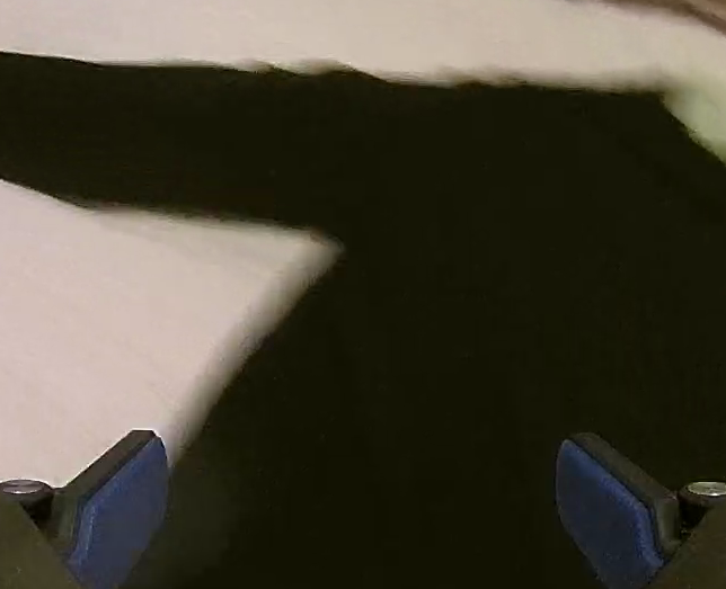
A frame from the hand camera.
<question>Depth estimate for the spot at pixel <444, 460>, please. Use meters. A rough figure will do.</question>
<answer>0.38 meters.</answer>
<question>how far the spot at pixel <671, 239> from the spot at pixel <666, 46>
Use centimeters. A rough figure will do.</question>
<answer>20 centimeters.</answer>
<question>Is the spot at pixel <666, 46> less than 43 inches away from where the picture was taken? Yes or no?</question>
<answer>Yes.</answer>
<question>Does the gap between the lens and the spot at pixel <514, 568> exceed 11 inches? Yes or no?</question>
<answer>Yes.</answer>
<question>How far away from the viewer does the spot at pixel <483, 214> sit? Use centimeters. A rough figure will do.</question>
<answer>46 centimeters.</answer>
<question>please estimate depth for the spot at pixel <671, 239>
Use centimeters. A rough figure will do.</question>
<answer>45 centimeters.</answer>
